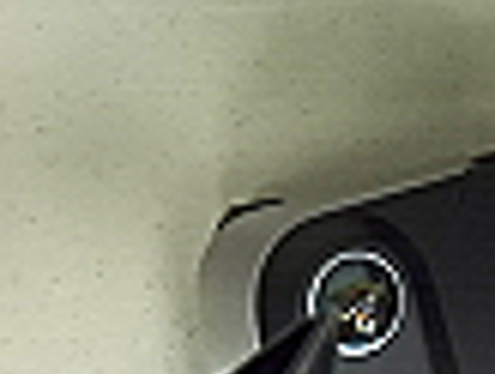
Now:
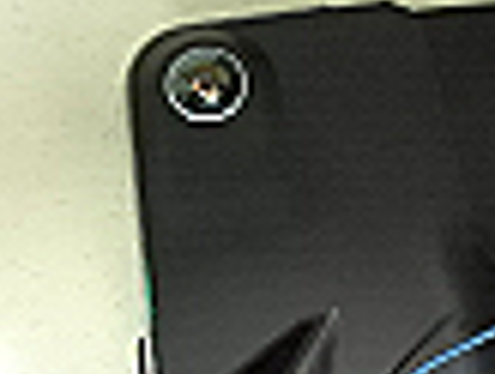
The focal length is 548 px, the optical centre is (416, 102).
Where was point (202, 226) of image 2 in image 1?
out of view
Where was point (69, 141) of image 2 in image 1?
[109, 297]
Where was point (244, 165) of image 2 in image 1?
out of view
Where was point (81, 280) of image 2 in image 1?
out of view
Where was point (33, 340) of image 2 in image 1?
out of view
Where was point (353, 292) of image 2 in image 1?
out of view
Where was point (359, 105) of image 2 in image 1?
out of view
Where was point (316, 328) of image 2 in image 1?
on the gripper
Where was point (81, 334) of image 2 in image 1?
out of view
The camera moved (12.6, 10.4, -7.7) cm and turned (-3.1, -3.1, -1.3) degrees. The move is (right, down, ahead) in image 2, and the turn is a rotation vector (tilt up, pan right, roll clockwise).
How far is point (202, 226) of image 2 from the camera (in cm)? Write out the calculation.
Match in image 1: out of view, so can't triangulate
Depth ≈ 36.0 cm
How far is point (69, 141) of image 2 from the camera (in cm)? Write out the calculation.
Match in image 1: (109, 297)
Lens distortion: small
Corrected for the turn = (109, 297) rotated by (3.1, 3.1, 1.3) degrees = (148, 253)
Disparity in y = 253 - 141 = 112 px
Pixels from centre = 253 - 102 = 151 px
Depth = (focal length · move down - pixels from centre · move ahead) / disparity = (548 · 10.4 - 151 · (-7.7)) / 112 = (5699.2 - (-1162.7)) / 112 = 6861.9 / 112 = 61.3 cm
